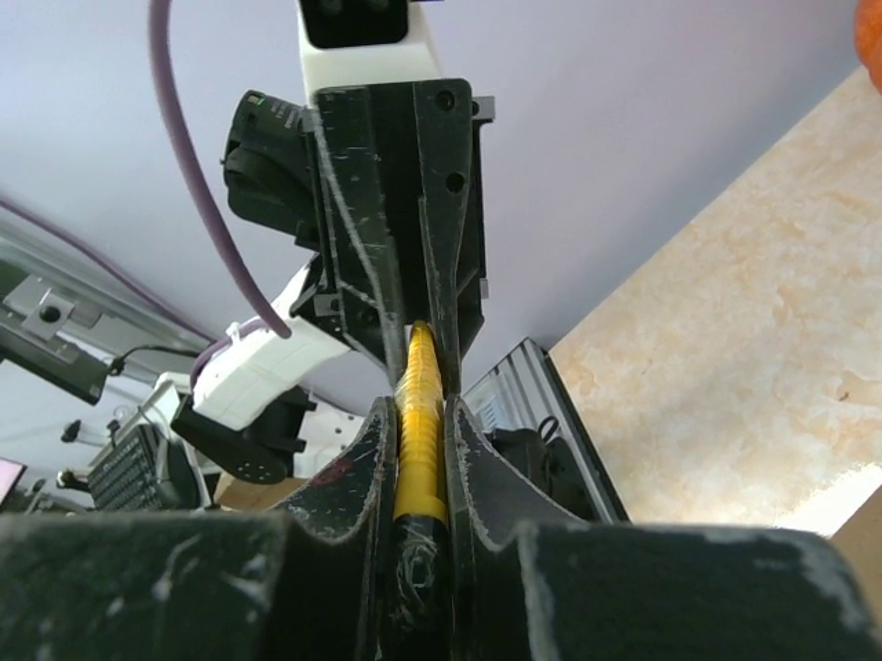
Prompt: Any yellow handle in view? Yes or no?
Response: Yes

